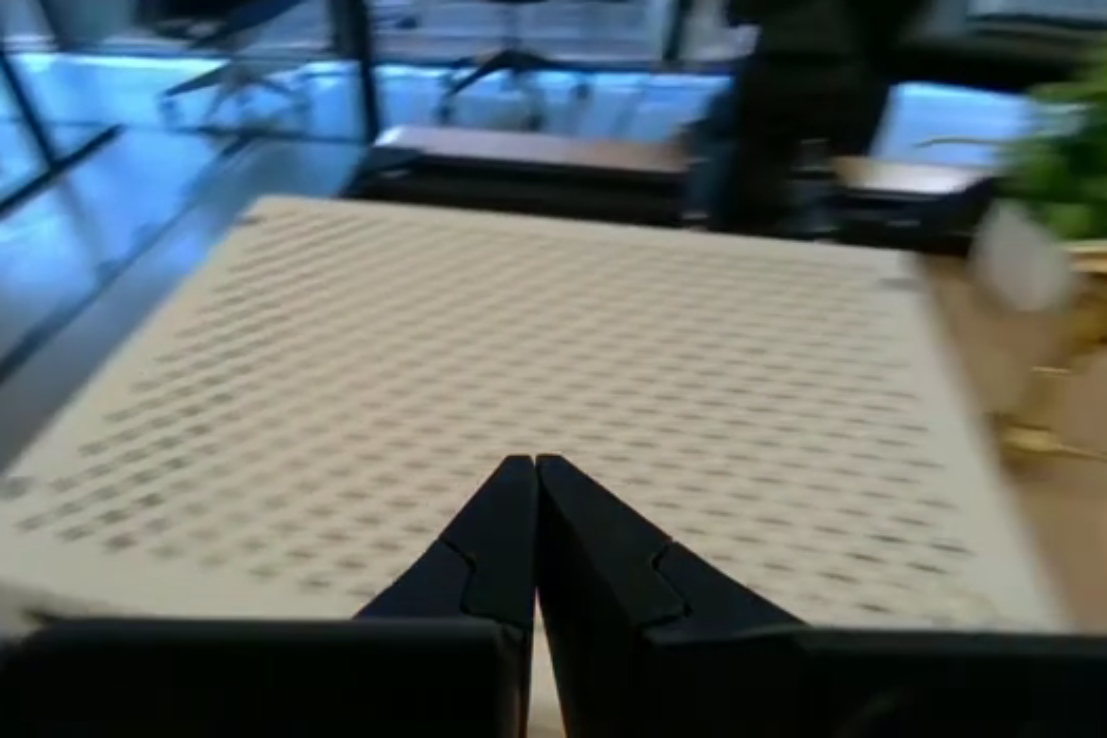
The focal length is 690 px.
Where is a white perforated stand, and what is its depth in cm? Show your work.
Position in the image: (391, 344)
Endpoints: (62, 413), (973, 413)
Size in the image = 973 - 62 = 911 px
True size ≈ 32.7 cm
Depth = focal length × true size / size in the image = 690 × 32.7 / 911 = 24.8 cm
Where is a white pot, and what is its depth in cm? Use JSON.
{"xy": [1019, 256], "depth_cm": 49.7}
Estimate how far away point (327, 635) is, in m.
0.035
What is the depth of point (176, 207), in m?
2.434
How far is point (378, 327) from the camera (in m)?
0.282
